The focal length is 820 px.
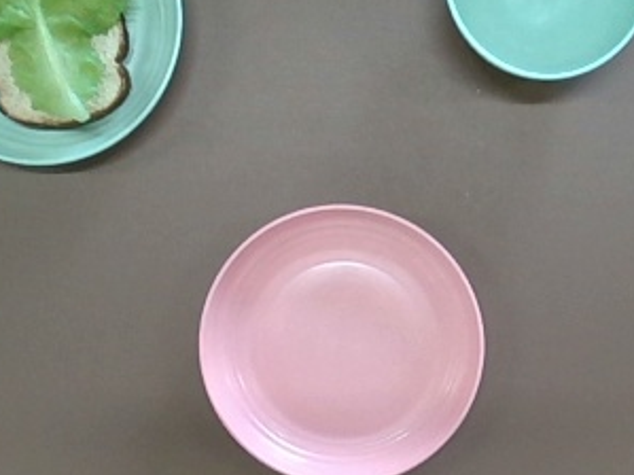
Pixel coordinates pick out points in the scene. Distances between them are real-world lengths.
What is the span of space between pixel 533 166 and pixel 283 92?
185 millimetres

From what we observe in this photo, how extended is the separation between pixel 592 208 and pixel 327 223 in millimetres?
190

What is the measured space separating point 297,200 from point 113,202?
13.2 cm

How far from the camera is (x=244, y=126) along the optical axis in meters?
0.600

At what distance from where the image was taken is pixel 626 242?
57.9 centimetres

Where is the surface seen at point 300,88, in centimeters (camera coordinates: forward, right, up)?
(59.7, -1.1, 10.4)

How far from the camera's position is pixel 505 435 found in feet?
1.924

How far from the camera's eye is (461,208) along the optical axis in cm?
58.9

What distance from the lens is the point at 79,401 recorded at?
2.000 ft

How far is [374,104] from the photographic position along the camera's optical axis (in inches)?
23.35

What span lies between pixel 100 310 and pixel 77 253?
0.044 metres

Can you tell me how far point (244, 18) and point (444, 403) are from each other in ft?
1.003

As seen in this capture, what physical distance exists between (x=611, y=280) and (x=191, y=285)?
30.4 cm

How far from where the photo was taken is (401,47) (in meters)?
0.591

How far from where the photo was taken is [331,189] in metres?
0.596

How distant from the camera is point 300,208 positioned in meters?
0.598

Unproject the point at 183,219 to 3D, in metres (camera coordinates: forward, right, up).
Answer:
(0.604, -0.095, 0.012)

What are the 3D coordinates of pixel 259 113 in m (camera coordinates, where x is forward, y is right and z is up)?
(0.599, -0.039, 0.087)
